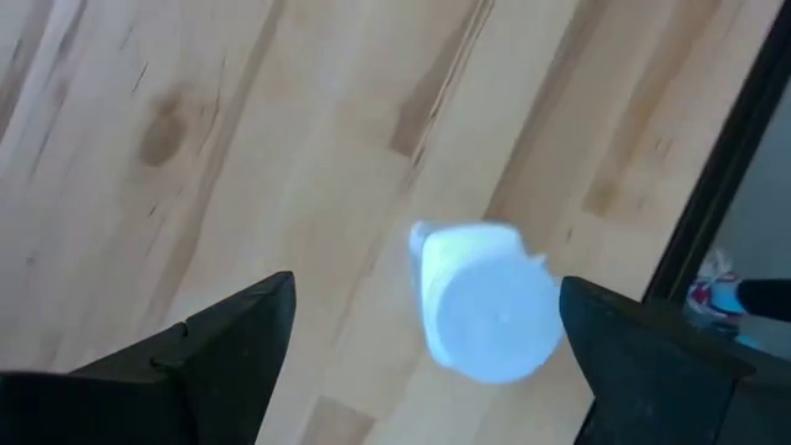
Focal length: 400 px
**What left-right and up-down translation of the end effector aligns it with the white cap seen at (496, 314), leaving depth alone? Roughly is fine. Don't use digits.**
right two centimetres, then down one centimetre

